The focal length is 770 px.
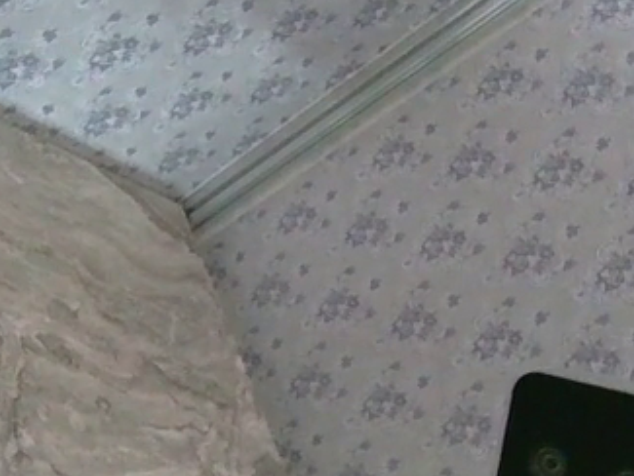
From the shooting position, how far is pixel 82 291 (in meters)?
0.607

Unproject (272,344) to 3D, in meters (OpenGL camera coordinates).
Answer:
(-0.050, -0.119, -0.847)

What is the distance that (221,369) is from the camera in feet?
2.397

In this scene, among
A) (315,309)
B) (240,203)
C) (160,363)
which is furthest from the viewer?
(240,203)

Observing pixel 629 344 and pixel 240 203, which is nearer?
pixel 629 344

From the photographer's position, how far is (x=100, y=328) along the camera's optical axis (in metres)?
0.600

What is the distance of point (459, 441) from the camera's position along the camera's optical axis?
729mm

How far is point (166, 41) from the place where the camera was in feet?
2.271

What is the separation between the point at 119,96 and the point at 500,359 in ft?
1.438

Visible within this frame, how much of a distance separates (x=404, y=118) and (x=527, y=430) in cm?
69.1

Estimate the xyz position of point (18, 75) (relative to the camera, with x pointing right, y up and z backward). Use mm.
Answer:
(-254, 138, -649)

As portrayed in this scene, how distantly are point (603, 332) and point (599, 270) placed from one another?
0.190 feet

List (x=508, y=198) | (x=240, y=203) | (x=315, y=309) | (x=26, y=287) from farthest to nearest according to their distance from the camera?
(x=240, y=203) → (x=315, y=309) → (x=508, y=198) → (x=26, y=287)

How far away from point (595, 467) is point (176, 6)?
0.585 metres

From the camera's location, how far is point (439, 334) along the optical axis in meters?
0.766

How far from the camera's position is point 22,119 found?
0.679 metres

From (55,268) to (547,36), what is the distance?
1.736ft

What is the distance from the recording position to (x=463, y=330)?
75.6 centimetres

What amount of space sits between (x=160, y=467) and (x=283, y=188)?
40.6 cm

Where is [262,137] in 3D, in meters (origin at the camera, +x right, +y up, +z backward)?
(-0.062, 0.112, -0.872)

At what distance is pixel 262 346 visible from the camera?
0.851 metres

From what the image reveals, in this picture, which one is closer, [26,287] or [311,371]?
[26,287]

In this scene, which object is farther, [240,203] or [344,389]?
[240,203]
